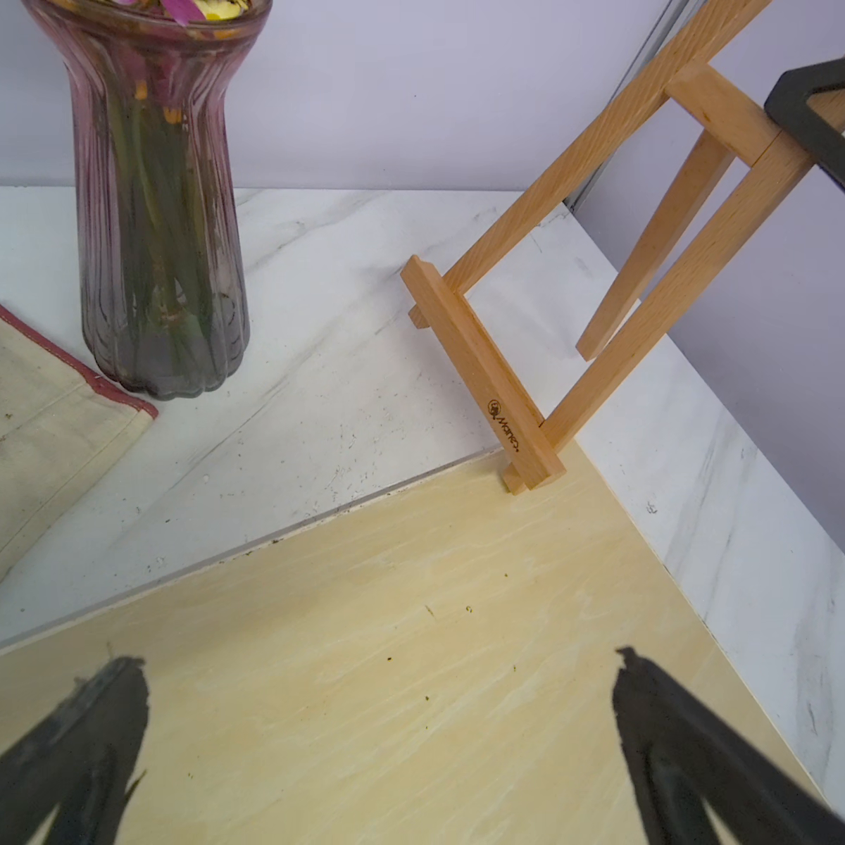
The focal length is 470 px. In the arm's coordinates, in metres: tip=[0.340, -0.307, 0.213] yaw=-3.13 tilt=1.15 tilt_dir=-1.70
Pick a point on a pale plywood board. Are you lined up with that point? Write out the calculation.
Pale plywood board: pixel (383, 667)
Where the gripper would land if it went straight down: (275, 759)
Offset right in the picture ≈ 0.057 m
Offset up in the picture ≈ 0.043 m
Picture right, in the arm's axes = (cos(yaw), sin(yaw)) = (cos(-3.13), sin(-3.13)) = (-1.000, -0.012)
Picture up, in the arm's axes = (-sin(yaw), cos(yaw)) = (0.012, -1.000)
Move = offset right · picture right + offset up · picture up = 0.057 · (-1.000, -0.012) + 0.043 · (0.012, -1.000) = (-0.056, -0.044) m
New position = tip + move = (0.340, -0.307) + (-0.056, -0.044) = (0.284, -0.351) m
Distance to move = √((-0.056)² + (-0.044)²) = 0.071 m
Lined up (within 0.02 m)? 0.071 ≥ 0.02, so no
